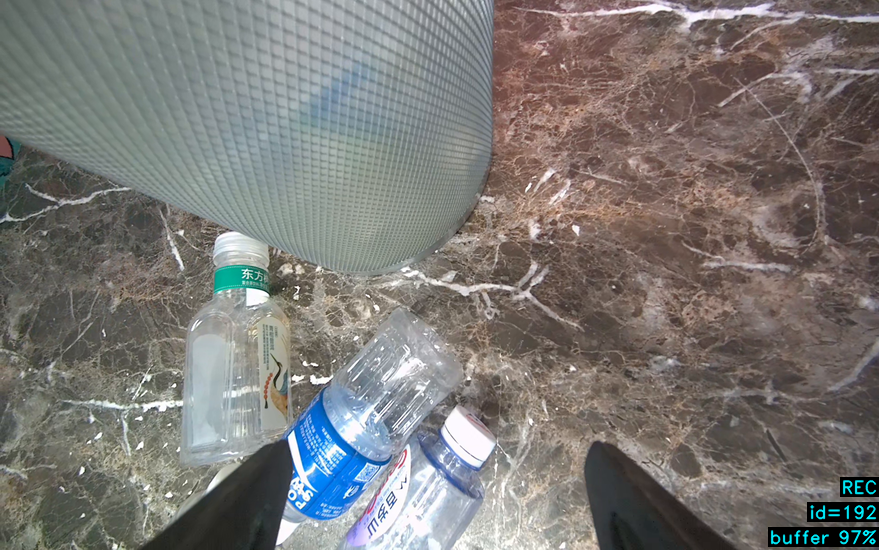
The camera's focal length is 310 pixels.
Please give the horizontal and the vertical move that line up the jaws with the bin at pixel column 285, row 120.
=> Depth aside, aligning with the bin at pixel column 285, row 120 needs a move of 51 millimetres left and 87 millimetres up.
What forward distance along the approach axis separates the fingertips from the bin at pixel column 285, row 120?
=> Projected onto the approach axis, the distance from the fingertips to the bin at pixel column 285, row 120 comes to 59 millimetres.
